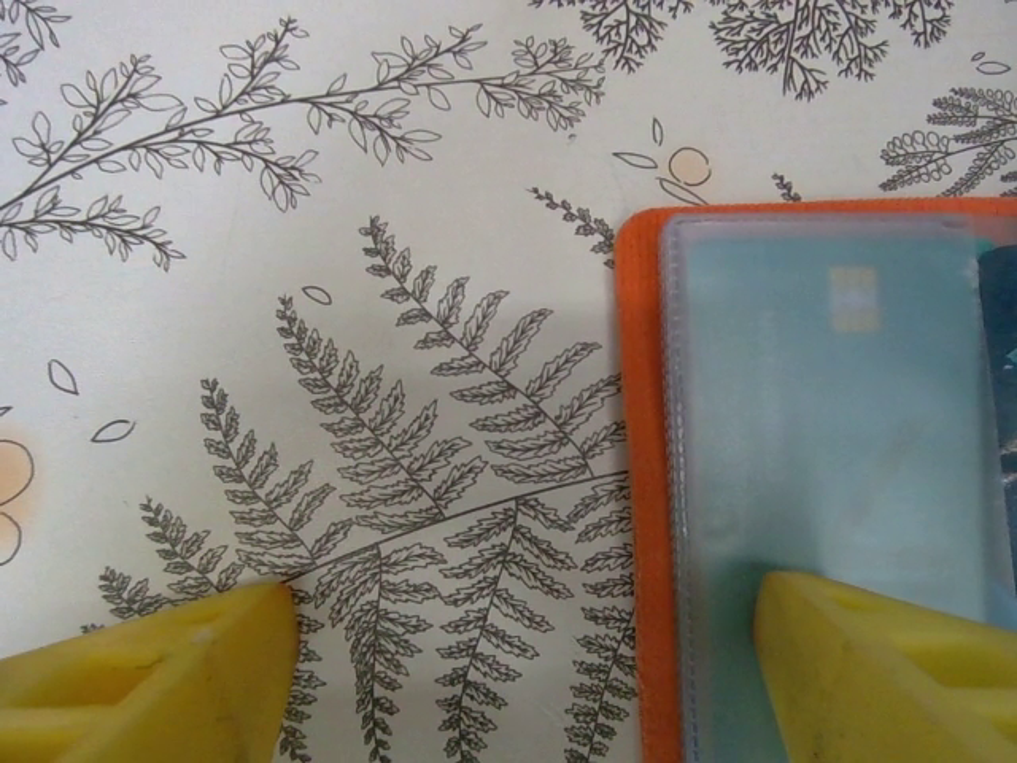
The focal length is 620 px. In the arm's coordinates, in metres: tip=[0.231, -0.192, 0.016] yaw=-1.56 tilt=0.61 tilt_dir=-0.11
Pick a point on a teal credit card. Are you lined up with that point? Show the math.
Teal credit card: pixel (831, 404)
Where the gripper would land if it went straight down: (523, 603)
Offset right in the picture ~ 0.046 m
Offset up in the picture ~ 0.030 m
Picture right, in the arm's axes = (cos(yaw), sin(yaw)) = (cos(-1.56), sin(-1.56)) = (0.011, -1.000)
Picture up, in the arm's axes = (-sin(yaw), cos(yaw)) = (1.000, 0.011)
Move = offset right * picture right + offset up * picture up = 0.046 * (0.011, -1.000) + 0.030 * (1.000, 0.011) = (0.031, -0.046) m
New position = tip + move = (0.231, -0.192) + (0.031, -0.046) = (0.262, -0.238) m
Length of the move = sqrt(0.031**2 + (-0.046)**2) = 0.055 m
Lined up (within 0.02 m)? 0.055 >= 0.02, so no
